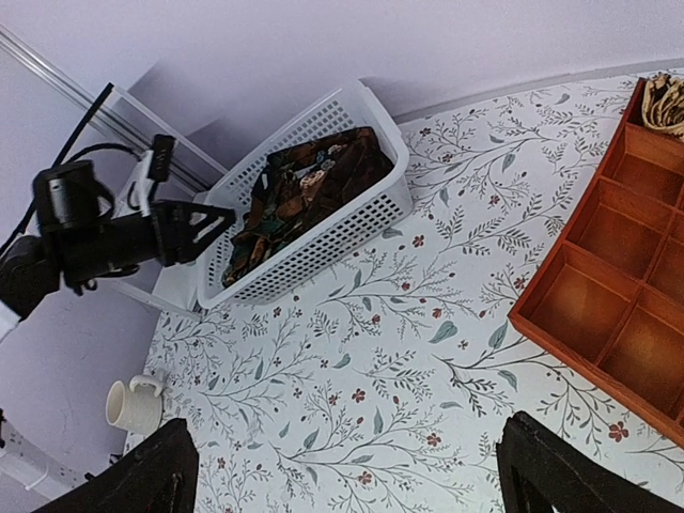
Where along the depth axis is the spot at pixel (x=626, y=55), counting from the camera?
About 36.6 centimeters from the camera.
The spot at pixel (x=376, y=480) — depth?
Somewhere near 33.4 centimeters.
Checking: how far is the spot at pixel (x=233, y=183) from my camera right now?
That's 62.0 centimeters.
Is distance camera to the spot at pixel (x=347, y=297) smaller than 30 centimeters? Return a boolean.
False
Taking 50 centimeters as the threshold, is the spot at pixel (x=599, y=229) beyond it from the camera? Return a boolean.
False
